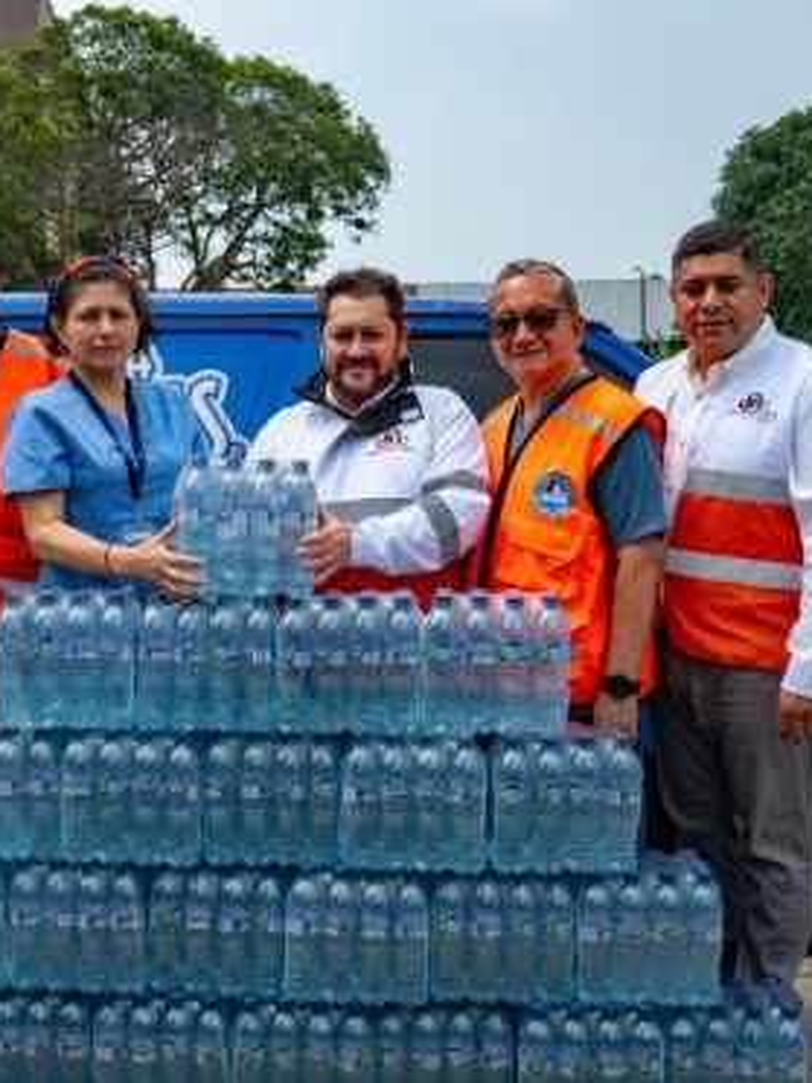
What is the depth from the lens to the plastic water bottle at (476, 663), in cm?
297.9
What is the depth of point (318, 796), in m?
2.998
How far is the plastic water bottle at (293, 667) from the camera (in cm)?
298.0
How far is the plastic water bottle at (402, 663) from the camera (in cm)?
297.9
